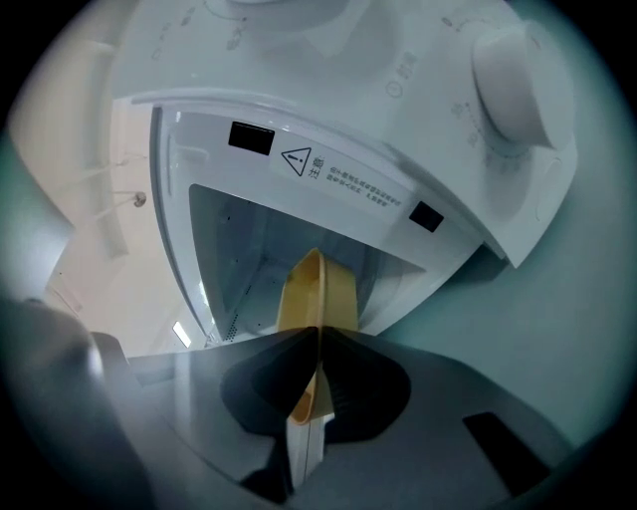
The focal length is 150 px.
- Which is further into the scene, the point at column 375, row 268 or the point at column 331, row 205?
= point at column 375, row 268
- Which is the more faraway one, the point at column 372, row 284 or the point at column 433, row 320?
= point at column 372, row 284
- Let me know the depth of the point at column 195, row 243. Measure in inches.
= 3.7
- Distance from the point at column 236, row 189 to the point at column 433, row 320 in inches?
= 7.6
- Depth of the point at column 236, row 189 from the viewer in inches?
= 2.8
- camera to the point at column 257, row 312 distance pls
Measure in inches.
= 12.0
- Distance of the point at column 195, row 243 relative to the point at column 372, row 284 in inches?
= 7.1
